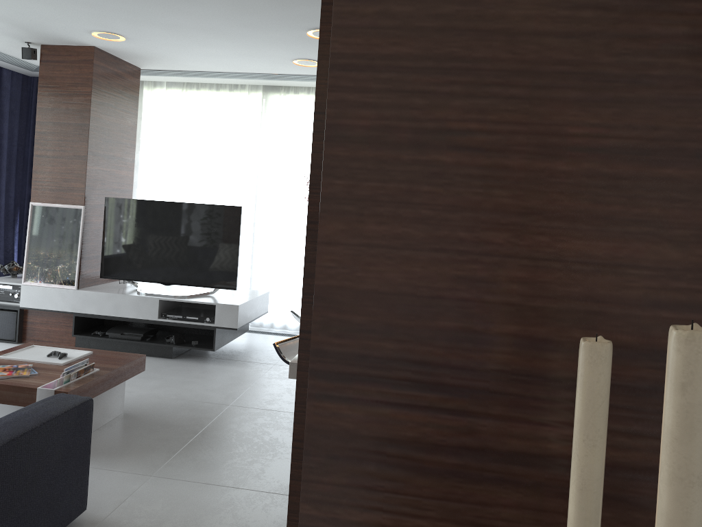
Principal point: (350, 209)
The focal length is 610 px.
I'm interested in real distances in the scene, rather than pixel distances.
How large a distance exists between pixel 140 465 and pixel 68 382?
0.57m

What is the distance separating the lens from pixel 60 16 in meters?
4.27

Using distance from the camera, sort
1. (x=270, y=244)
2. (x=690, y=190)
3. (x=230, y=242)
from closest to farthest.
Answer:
(x=690, y=190) < (x=230, y=242) < (x=270, y=244)

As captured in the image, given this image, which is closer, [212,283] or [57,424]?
[57,424]

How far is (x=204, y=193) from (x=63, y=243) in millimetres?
1707

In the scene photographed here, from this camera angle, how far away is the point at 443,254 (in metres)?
0.48

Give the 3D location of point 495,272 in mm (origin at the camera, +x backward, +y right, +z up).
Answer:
(-475, 114, -49)

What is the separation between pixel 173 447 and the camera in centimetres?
324

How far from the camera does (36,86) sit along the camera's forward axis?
6709mm

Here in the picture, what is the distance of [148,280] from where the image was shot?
16.9ft

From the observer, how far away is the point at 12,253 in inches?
262

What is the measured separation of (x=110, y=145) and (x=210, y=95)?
1.44 meters

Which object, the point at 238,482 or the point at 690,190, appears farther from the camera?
the point at 238,482

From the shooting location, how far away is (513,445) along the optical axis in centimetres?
47

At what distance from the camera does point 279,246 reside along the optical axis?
6.38 m

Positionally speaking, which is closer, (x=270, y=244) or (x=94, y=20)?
(x=94, y=20)

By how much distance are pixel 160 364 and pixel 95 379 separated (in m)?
1.62

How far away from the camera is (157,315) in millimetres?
4936

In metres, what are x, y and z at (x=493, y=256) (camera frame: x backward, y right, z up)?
(-0.48, 0.11, -0.04)

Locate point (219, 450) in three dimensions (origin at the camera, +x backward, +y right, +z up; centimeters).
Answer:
(-324, -71, -129)

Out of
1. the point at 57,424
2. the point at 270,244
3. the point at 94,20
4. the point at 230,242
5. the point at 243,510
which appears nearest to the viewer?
the point at 57,424

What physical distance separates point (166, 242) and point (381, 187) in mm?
4931

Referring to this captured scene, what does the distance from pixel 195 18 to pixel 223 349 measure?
9.37ft
